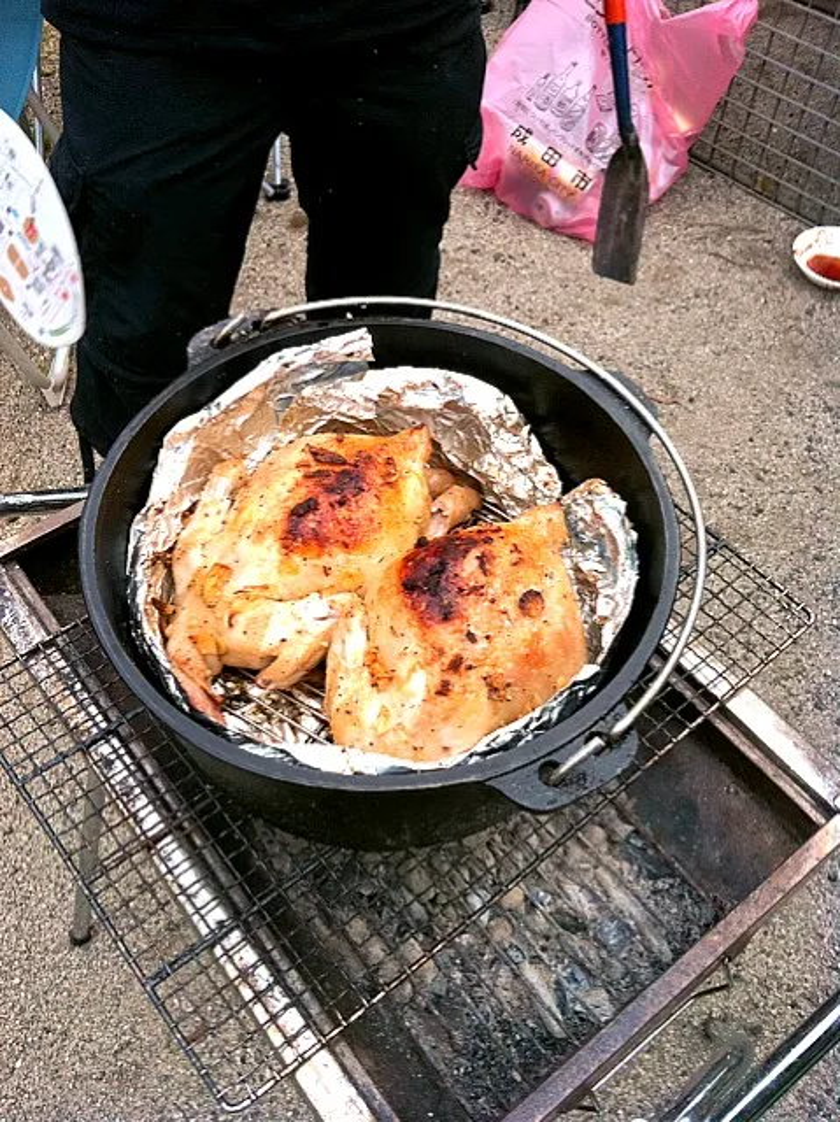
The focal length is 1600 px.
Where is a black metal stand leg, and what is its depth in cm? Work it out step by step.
Position in the image: (88, 854)
Edges: (79, 945), (92, 763)
Span in pixels = √((92 - 79)² + (945 - 763)²) = 182 px
True span ≈ 12.4 cm
Distance from the camera = focal length × true span / span in pixels = 1600 × 12.4 / 182 = 109.0 cm
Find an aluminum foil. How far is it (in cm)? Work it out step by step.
Position in the image: (372, 407)
Edges: (137, 516), (632, 530)
Span in pixels = √((632 - 137)² + (530 - 516)²) = 495 px
True span ≈ 29.2 cm
Distance from the camera = focal length × true span / span in pixels = 1600 × 29.2 / 495 = 94.4 cm
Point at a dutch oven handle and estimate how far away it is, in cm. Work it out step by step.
Position in the image: (579, 360)
Edges: (320, 300), (691, 626)
Span in pixels = √((691 - 320)² + (626 - 300)²) = 494 px
True span ≈ 28.9 cm
Distance from the camera = focal length × true span / span in pixels = 1600 × 28.9 / 494 = 93.6 cm
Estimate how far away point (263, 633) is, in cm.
87.7
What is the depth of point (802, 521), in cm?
143.2
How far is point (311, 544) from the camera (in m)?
0.887
